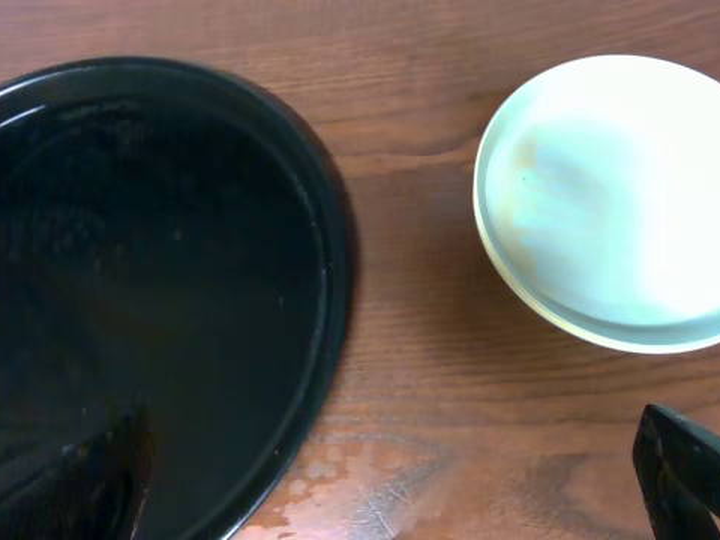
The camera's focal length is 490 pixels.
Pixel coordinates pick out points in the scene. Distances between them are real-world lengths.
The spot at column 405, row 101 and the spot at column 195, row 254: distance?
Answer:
roughly 18.0 centimetres
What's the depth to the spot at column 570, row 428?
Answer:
roughly 26.0 centimetres
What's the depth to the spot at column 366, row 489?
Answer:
roughly 26.4 centimetres
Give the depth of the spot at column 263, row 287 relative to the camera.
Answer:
roughly 30.8 centimetres
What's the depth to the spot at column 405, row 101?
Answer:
roughly 34.7 centimetres
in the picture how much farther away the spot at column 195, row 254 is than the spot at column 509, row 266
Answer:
roughly 4.6 centimetres
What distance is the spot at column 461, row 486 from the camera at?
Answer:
roughly 25.8 centimetres
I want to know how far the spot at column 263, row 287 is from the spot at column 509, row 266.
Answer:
roughly 15.0 centimetres
